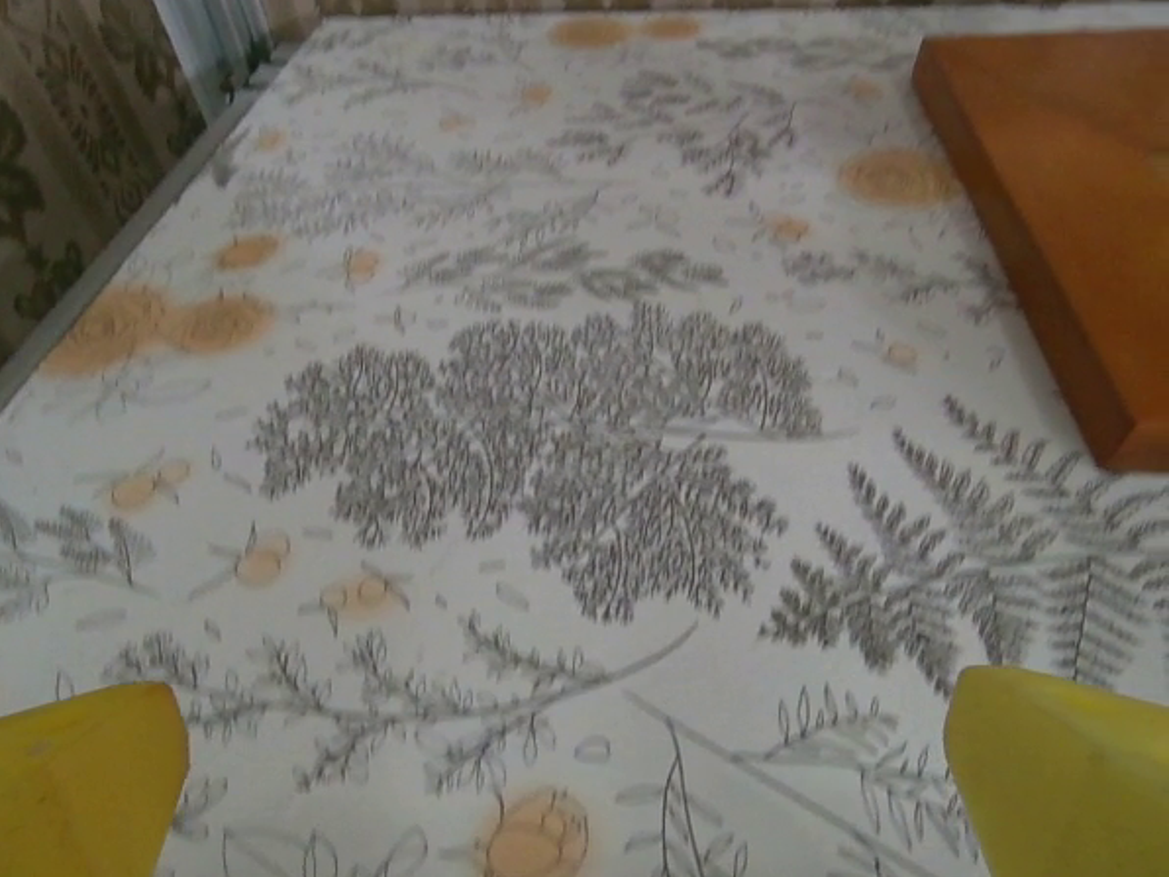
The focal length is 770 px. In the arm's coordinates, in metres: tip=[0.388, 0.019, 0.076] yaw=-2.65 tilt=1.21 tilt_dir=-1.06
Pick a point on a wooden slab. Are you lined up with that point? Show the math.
Wooden slab: at (1048, 120)
Going straight down, the gripper lands at: (582, 855)
Gap right in the picture ≈ 0.168 m
Gap up in the picture ≈ 0.215 m
Picture right, in the arm's axes = (cos(yaw), sin(yaw)) = (cos(-2.65), sin(-2.65)) = (-0.882, -0.472)
Picture up, in the arm's axes = (-sin(yaw), cos(yaw)) = (0.472, -0.882)
Move = gap right × picture right + gap up × picture up = 0.168 × (-0.882, -0.472) + 0.215 × (0.472, -0.882) = (-0.047, -0.269) m
New position = tip + move = (0.388, 0.019) + (-0.047, -0.269) = (0.341, -0.250) m
Distance to move = √((-0.047)² + (-0.269)²) = 0.273 m
Lined up (within 0.02 m)? 0.273 ≥ 0.02, so no
